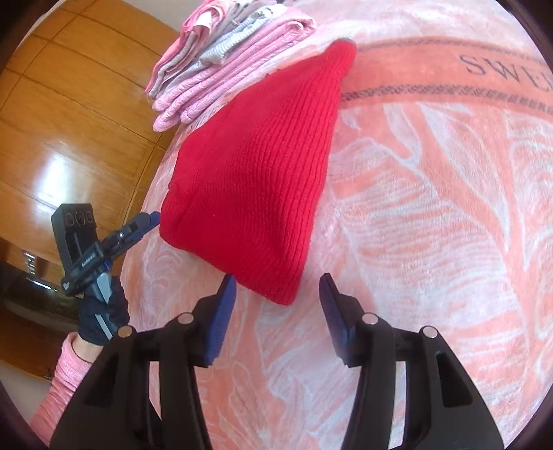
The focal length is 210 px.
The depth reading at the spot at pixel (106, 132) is 109.5 centimetres.
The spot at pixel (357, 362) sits 6.6 centimetres from the camera.
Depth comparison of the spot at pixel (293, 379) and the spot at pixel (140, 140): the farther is the spot at pixel (140, 140).
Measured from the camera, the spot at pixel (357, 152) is 15.1 centimetres away.
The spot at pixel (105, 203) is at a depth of 118.4 centimetres.
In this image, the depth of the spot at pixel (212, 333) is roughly 7.5 centimetres.
